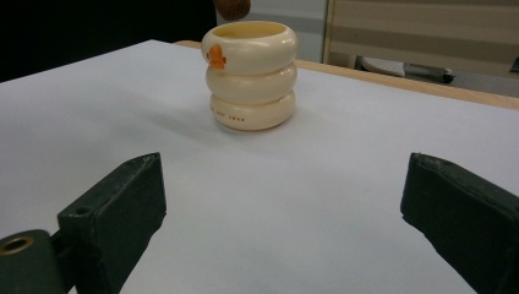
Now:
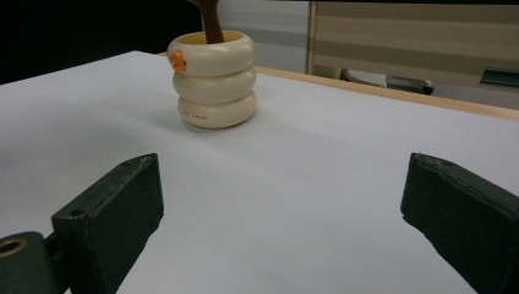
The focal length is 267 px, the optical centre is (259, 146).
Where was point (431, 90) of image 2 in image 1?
[451, 78]
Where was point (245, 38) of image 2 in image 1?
[287, 31]
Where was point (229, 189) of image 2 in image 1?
[279, 203]
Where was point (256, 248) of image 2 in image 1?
[322, 278]
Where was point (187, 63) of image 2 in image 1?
[227, 59]
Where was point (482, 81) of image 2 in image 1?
[513, 70]
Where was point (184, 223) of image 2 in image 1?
[235, 245]
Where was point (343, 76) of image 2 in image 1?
[358, 64]
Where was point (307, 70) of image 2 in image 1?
[323, 58]
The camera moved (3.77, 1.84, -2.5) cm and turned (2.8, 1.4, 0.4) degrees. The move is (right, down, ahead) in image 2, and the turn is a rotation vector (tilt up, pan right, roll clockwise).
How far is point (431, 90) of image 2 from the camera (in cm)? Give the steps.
Match in image 1: (451, 78)
Lens distortion: small
With the camera's turn undone = (451, 78) rotated by (-2.8, -1.4, -0.4) degrees = (439, 91)
Shift in x = 439 - 431 = 8 px, too small to triangulate
Depth by eye ≈ 181.1 cm
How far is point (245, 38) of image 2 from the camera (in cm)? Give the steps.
Match in image 1: (287, 31)
Lens distortion: small
With the camera's turn undone = (287, 31) rotated by (-2.8, -1.4, -0.4) degrees = (279, 46)
Shift in x = 279 - 245 = 34 px
Pixels from centre = 279 - 259 = 20 px
Depth = (focal length · move right - pixels from centre · move ahead) / shift = (267 · 3.77 - 20 · (-2.5)) / 34 = (1006.59 - (-50)) / 34 = 1056.59 / 34 = 31.1 cm
